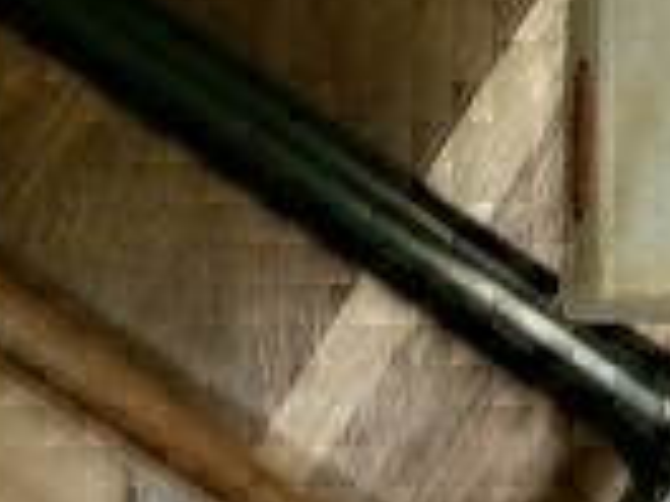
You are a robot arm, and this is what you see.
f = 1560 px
<question>Is the spot at pixel (x=621, y=382) further back in the scene than the spot at pixel (x=149, y=281)?</question>
<answer>no</answer>
<question>Compute the depth of the spot at pixel (x=124, y=327) in camera coordinates. Answer in cm. Answer in a sentence.</question>
<answer>The depth is 37.3 cm.</answer>
<question>I'd like to know the distance between the spot at pixel (x=124, y=327) and the spot at pixel (x=53, y=245). Answer in cm. Tell me briefly.</question>
<answer>Roughly 2.5 cm in a straight line.</answer>
<question>From the camera, how far is the spot at pixel (x=332, y=159)? Answer in cm. Tell me briefly.</question>
<answer>About 31.5 cm from the camera.</answer>
<question>camera to the spot at pixel (x=149, y=256) distance pls
Answer in cm. Tell me briefly.</question>
<answer>37.4 cm.</answer>
